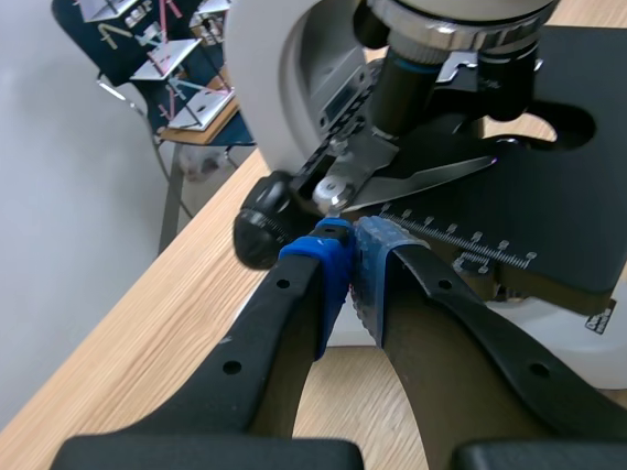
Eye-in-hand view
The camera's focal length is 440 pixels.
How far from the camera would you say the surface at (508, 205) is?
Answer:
16.1 centimetres
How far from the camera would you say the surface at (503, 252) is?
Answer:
15.1 centimetres
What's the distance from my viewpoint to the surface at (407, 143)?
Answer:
19.7 centimetres
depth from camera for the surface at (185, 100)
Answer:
126.0 centimetres
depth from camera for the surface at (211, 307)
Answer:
42.6 centimetres
